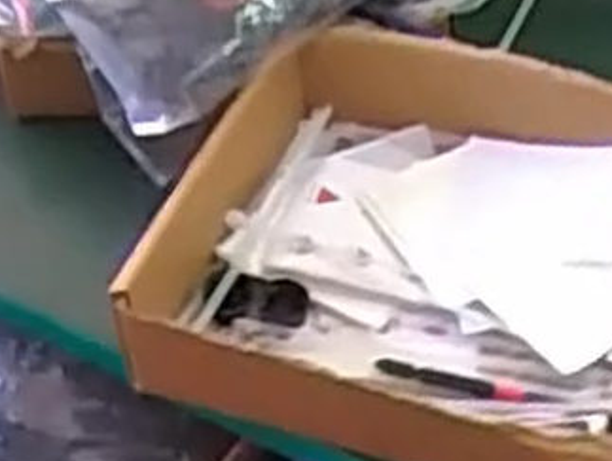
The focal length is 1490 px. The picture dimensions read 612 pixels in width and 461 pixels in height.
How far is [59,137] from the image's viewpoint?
73.6 centimetres

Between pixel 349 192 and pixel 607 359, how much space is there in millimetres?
142

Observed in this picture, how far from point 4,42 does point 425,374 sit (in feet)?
0.822

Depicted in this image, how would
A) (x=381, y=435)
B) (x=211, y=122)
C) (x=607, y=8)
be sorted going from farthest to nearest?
(x=607, y=8) > (x=211, y=122) > (x=381, y=435)

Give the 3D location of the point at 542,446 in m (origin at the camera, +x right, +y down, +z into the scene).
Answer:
(0.082, 0.075, 0.510)

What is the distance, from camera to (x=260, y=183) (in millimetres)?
658

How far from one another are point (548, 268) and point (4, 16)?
26.6cm

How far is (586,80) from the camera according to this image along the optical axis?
628 mm

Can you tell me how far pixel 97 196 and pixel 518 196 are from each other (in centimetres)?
20.8

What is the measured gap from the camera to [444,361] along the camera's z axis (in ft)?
1.937

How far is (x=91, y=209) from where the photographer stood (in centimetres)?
72.0

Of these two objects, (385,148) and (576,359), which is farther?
(385,148)

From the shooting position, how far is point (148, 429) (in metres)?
0.799

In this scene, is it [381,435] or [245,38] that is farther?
[245,38]

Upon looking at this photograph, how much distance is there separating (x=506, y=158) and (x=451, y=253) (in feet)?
0.216

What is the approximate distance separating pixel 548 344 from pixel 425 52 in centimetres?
15.1

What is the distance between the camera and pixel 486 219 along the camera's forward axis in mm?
630

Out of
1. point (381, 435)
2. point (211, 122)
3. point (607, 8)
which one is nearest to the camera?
point (381, 435)

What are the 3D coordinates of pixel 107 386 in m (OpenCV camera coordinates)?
(-0.107, 0.084, 0.811)

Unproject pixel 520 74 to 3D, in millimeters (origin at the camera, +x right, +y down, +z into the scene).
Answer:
(93, -67, 641)

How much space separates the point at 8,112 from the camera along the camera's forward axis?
744 millimetres

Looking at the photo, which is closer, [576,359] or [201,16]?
[576,359]

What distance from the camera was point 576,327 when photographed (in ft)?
1.912
